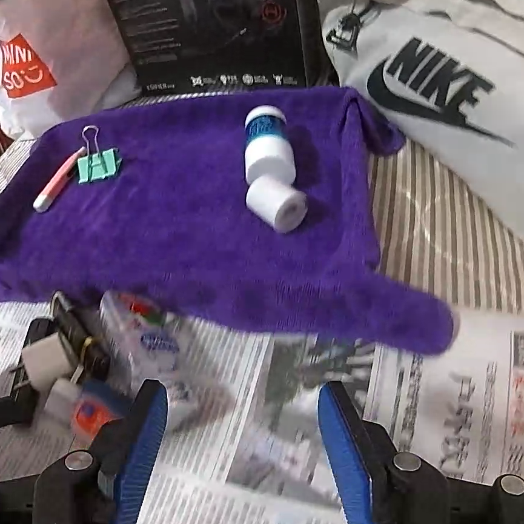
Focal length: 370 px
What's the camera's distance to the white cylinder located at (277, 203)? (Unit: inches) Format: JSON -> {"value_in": 9}
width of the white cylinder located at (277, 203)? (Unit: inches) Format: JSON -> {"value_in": 1}
